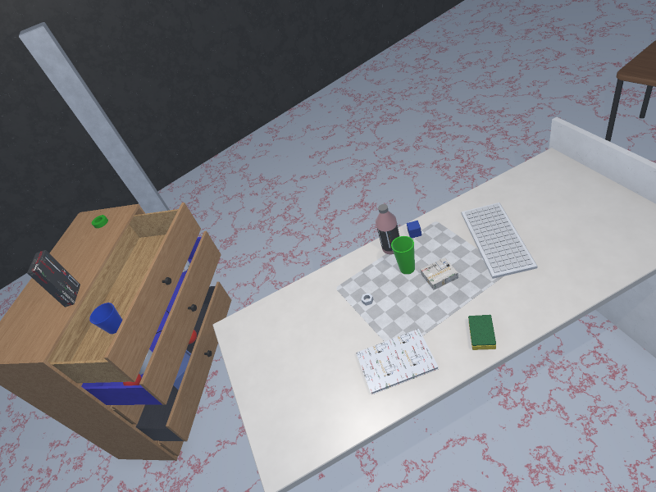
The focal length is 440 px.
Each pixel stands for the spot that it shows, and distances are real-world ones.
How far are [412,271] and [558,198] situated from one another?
0.554 metres

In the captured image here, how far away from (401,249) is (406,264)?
56 millimetres

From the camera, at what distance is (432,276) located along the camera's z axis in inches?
52.89

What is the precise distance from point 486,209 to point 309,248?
1.266 metres

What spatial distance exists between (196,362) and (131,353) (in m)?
0.497

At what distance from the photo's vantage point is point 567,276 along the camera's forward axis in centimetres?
125.7

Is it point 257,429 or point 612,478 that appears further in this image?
point 612,478

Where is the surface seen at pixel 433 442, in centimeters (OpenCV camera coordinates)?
(39.5, 73.7, 166.8)

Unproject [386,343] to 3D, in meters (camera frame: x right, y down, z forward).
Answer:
(0.164, 0.273, 1.240)

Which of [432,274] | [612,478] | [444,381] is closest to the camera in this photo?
[444,381]

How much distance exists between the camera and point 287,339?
1351mm

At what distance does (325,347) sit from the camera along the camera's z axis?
129.8 centimetres

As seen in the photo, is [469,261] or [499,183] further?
[499,183]

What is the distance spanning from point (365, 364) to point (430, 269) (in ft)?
1.193

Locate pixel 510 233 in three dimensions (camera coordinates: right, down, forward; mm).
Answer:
(573, -40, 1396)

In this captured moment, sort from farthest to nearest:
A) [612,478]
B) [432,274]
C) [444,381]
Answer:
[612,478]
[432,274]
[444,381]

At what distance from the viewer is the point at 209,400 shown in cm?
203.9

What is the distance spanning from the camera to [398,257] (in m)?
1.352

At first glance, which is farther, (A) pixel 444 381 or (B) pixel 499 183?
(B) pixel 499 183

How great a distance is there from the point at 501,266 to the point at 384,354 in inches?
17.44

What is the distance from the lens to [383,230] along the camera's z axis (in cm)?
141.2

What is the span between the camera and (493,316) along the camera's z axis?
1228 millimetres

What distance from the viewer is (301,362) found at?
128.2 cm
